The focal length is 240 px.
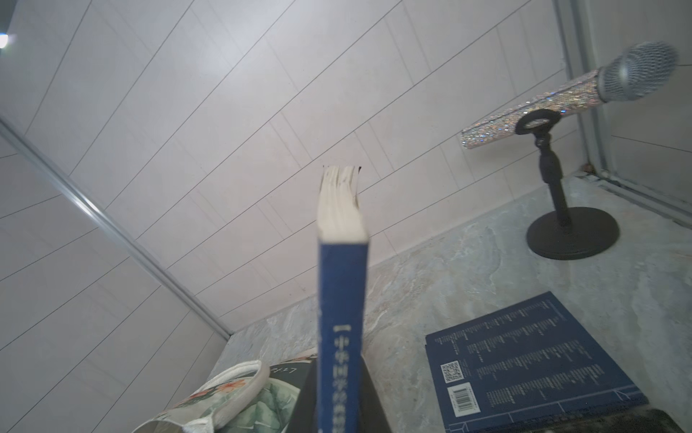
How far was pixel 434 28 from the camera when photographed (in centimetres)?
46.0

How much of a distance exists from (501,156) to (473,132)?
17.3 cm

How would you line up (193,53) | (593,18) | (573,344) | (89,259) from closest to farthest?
(573,344) → (593,18) → (193,53) → (89,259)

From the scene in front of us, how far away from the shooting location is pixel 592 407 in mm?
240

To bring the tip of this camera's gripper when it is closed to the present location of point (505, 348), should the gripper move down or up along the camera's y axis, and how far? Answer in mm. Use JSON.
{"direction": "down", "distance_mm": 100}

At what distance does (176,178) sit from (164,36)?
0.313 m

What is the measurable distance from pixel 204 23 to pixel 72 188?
652 millimetres

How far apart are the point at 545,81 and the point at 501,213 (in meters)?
0.246

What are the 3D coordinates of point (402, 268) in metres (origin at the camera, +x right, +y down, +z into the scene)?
(0.163, 0.098, 0.601)

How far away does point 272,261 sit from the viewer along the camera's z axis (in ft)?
2.529

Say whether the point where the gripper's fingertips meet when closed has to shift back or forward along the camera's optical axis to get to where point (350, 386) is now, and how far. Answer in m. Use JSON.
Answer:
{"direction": "back", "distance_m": 0.037}

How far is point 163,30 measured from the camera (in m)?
0.524

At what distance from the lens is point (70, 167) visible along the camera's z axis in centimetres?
72.0

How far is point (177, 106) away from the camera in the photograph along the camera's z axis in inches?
23.31

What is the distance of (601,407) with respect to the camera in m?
0.238

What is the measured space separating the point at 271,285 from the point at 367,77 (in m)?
0.635

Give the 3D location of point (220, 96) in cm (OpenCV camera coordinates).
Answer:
(-27.4, -28.2, 56.7)

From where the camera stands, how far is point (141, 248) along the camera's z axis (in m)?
0.821

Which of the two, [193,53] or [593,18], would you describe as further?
[193,53]

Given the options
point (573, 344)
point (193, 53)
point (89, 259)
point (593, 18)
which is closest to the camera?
point (573, 344)

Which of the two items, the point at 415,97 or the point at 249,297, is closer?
the point at 415,97

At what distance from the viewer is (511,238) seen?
47.3 cm

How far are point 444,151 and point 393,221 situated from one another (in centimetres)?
19.9

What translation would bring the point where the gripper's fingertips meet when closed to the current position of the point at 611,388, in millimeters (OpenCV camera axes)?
(274, 100, 146)

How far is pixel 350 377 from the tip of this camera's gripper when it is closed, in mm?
42

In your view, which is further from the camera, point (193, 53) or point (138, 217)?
point (138, 217)

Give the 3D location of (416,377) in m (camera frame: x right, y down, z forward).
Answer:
(0.129, 0.227, 0.391)
